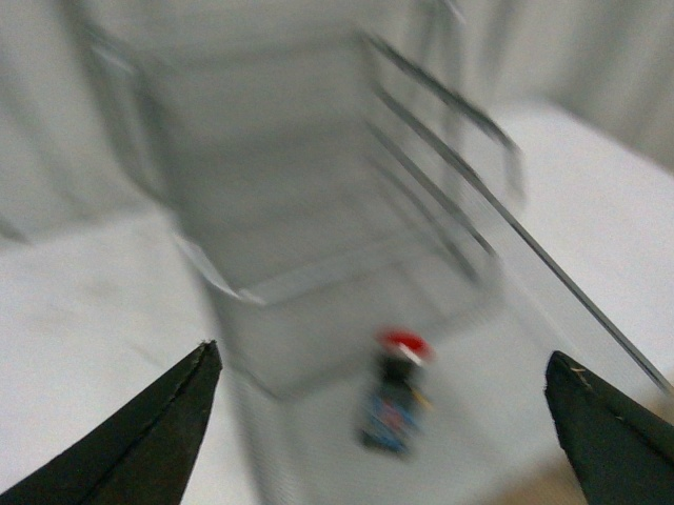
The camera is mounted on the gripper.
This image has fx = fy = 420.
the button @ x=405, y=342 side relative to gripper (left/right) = right
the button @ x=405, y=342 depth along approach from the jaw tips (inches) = 6
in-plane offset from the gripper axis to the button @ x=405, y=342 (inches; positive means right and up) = (2, -5)
